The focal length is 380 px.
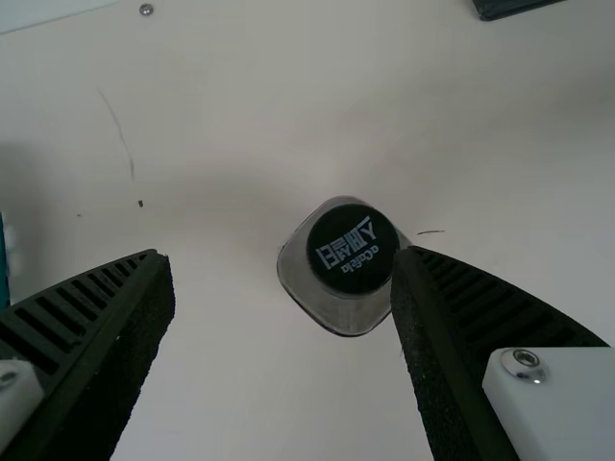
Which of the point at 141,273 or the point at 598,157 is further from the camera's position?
the point at 598,157

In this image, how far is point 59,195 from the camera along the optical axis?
345 millimetres

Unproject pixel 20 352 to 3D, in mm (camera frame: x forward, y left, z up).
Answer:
(74, 57, -26)

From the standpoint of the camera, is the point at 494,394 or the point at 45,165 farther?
the point at 45,165

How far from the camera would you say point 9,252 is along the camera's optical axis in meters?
0.335

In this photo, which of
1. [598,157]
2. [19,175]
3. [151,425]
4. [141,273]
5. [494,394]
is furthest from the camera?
[19,175]

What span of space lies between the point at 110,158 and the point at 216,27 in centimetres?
16.8

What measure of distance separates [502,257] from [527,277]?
0.081 feet

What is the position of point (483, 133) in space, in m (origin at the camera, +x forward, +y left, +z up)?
(0.337, -0.160, 0.083)

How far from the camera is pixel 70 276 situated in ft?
1.075

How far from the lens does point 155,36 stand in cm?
37.6

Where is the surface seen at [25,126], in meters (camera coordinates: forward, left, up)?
(0.362, 0.275, 0.096)

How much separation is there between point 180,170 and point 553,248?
0.333m

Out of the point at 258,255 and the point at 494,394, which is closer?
the point at 494,394

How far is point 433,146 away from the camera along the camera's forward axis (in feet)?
1.106

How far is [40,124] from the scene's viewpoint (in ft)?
1.187

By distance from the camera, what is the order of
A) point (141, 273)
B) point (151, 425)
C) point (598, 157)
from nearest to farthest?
point (141, 273) < point (151, 425) < point (598, 157)

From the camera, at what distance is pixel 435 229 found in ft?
1.052

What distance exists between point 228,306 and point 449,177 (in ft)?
0.729

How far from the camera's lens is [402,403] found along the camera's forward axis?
0.292 meters

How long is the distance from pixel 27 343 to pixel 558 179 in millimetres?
378

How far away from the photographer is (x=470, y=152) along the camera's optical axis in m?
0.334

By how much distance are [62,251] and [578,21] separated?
527mm
